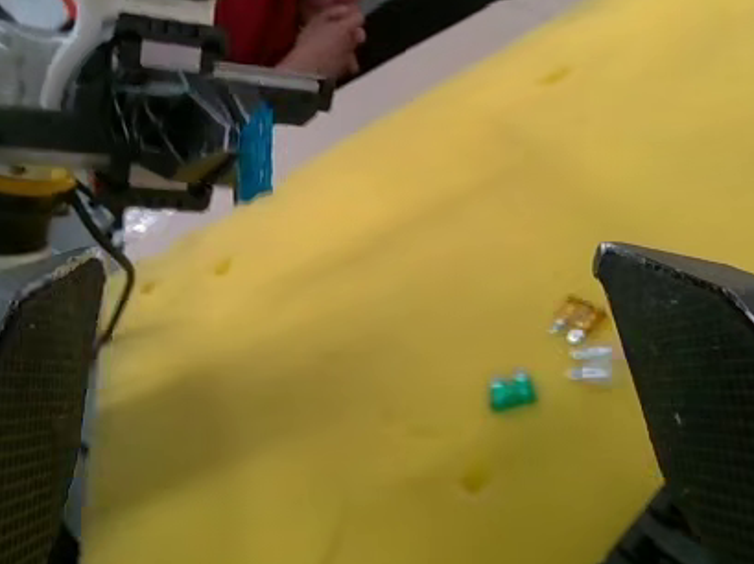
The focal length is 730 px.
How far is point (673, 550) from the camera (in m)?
0.20
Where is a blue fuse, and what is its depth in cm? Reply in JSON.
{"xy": [257, 137], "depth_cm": 15.4}
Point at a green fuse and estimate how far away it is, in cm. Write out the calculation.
Pixel: (515, 391)
Edges: (490, 397), (533, 385)
Span in the image = sqrt((533 - 490)^2 + (397 - 385)^2) = 45 px
Physical span ≈ 1.7 cm
Distance = focal length * physical span / span in the image = 730 * 1.7 / 45 = 27.6 cm
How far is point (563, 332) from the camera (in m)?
0.31
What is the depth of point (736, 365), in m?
0.07
